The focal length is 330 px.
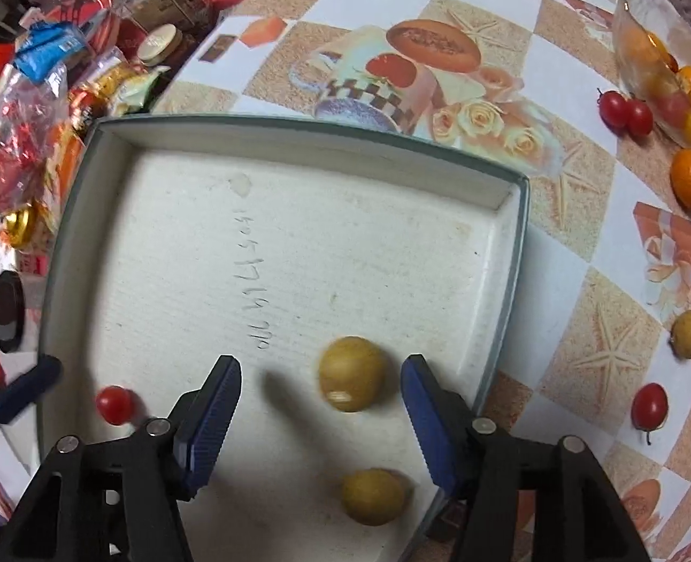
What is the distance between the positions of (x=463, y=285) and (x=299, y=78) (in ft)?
0.43

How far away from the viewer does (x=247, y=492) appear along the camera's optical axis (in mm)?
132

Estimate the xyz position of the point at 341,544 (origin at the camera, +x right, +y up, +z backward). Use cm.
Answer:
(0.1, -13.0, -12.4)

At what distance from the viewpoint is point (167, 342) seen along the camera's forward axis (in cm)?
14.3

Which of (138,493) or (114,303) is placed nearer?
(138,493)

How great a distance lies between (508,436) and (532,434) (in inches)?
2.83

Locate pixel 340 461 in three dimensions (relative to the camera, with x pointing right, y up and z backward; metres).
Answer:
(-0.001, -0.078, -0.128)

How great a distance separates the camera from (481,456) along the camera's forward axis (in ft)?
0.23

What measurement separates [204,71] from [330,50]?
0.264ft

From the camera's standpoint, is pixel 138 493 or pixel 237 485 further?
pixel 237 485

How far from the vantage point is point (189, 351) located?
5.54 inches

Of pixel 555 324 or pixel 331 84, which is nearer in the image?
pixel 555 324

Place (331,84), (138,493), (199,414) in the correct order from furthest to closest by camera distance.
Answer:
(331,84)
(199,414)
(138,493)

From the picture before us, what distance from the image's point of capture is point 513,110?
13.3cm

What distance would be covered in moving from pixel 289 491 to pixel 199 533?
7.3 cm

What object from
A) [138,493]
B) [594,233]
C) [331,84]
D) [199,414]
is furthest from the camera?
[331,84]

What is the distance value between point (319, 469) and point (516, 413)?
0.09 metres

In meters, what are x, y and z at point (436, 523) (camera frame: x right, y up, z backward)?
(0.047, -0.116, -0.123)

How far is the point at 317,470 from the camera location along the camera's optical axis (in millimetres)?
129

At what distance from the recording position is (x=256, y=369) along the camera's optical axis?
136 millimetres

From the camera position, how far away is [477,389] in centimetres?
9.8

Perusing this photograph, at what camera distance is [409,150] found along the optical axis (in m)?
0.11

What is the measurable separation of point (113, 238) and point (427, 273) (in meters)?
0.17
